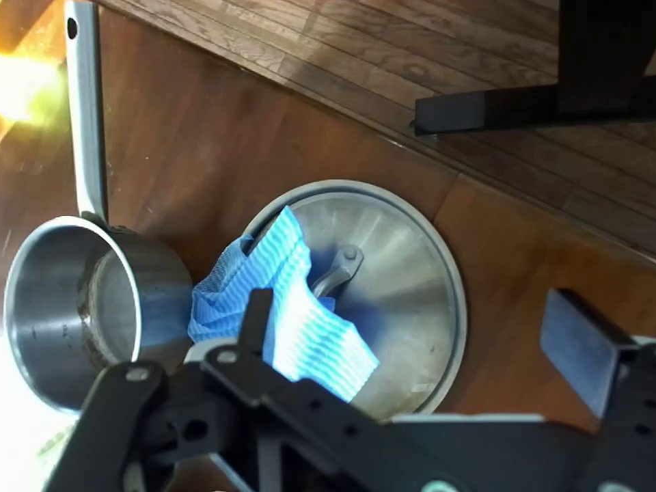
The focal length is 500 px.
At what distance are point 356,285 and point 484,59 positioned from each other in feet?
3.691

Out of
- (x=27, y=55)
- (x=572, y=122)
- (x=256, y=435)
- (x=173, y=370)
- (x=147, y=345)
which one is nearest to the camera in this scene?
(x=256, y=435)

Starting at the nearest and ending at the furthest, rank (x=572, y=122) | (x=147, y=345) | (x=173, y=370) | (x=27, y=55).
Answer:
(x=147, y=345) < (x=173, y=370) < (x=27, y=55) < (x=572, y=122)

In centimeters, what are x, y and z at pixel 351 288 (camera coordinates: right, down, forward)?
(1.7, 3.1, 37.1)

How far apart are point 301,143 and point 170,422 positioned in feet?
1.022

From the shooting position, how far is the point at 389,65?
1.403 metres

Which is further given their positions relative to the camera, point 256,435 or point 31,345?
point 31,345

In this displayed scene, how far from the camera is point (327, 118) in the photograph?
1.274 ft

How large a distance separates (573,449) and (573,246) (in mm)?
251

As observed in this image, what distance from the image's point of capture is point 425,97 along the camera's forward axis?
1.360 metres

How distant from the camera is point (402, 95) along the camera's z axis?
1388mm

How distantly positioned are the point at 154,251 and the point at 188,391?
1.002 feet

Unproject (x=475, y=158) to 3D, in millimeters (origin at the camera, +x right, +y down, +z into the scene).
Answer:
(385, -229, 1316)

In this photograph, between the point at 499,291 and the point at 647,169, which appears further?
the point at 647,169

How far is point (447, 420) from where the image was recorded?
0.319 feet

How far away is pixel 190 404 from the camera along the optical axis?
0.110 meters

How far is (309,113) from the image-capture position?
0.394 metres

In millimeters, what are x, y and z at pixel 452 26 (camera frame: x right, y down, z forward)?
(328, -577, 1332)

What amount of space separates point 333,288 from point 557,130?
108.0 centimetres

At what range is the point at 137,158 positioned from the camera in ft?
1.537

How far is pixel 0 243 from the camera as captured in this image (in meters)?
0.556

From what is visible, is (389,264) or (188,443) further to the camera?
(389,264)

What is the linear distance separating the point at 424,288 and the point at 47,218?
1.329 ft
